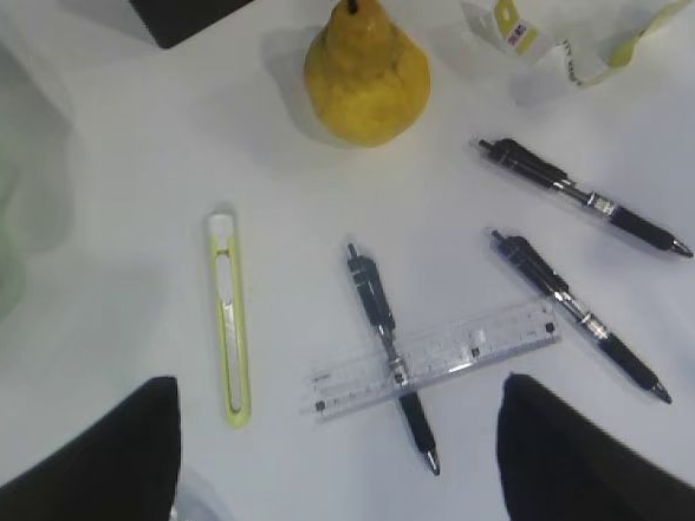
| finger alignment to the pear | right by 1.5 centimetres, up by 6.0 centimetres |
| left or right from the jaws to the pen located at (515,248) | right |
| the pen located at (515,248) forward separation from the fingertips along the approach axis | 23.7 centimetres |
| the pear depth estimate | 29.9 centimetres |
